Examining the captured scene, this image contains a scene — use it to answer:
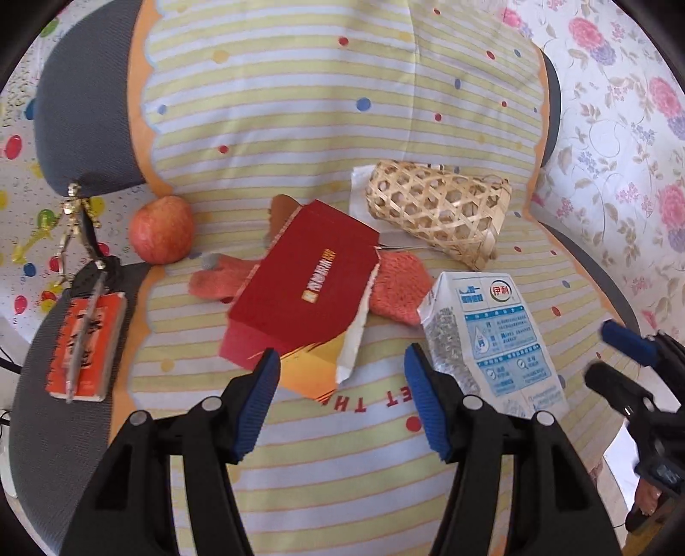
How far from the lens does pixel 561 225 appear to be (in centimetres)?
52.1

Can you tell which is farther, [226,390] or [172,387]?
[172,387]

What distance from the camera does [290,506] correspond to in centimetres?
10.4

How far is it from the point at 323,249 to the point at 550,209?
0.708 m

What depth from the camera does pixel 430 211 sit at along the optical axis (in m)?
0.218

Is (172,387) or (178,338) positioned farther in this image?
(178,338)

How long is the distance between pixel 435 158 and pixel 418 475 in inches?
12.50

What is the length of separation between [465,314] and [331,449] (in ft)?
0.354

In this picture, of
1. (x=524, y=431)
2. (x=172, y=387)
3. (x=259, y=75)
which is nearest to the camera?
(x=524, y=431)

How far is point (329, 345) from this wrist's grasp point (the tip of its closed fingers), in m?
0.020

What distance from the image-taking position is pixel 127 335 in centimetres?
17.0

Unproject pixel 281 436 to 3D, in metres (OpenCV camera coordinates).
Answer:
(-0.035, 0.086, 0.133)

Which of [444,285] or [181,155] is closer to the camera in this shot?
[444,285]

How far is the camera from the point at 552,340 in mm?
195

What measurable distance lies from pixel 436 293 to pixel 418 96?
22.3cm

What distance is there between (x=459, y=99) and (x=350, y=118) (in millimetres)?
151

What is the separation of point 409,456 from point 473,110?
0.375 m

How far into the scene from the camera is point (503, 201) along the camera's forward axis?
184 mm

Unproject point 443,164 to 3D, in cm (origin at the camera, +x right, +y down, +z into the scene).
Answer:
(12.8, -15.7, 28.9)

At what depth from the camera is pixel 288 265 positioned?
17.3cm

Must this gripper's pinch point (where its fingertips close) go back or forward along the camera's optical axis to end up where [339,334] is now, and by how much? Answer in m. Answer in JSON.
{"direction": "forward", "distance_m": 0.026}

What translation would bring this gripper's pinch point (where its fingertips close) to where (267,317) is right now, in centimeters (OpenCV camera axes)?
(-4.1, -1.8, 1.4)

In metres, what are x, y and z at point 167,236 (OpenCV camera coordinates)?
(-0.166, -0.049, 0.208)

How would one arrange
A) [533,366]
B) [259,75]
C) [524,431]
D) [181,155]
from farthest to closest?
[181,155]
[259,75]
[533,366]
[524,431]

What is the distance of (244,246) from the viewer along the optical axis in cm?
25.9

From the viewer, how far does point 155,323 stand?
7.14 inches

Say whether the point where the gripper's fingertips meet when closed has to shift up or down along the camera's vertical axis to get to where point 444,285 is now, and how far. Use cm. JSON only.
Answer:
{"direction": "up", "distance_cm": 3.7}
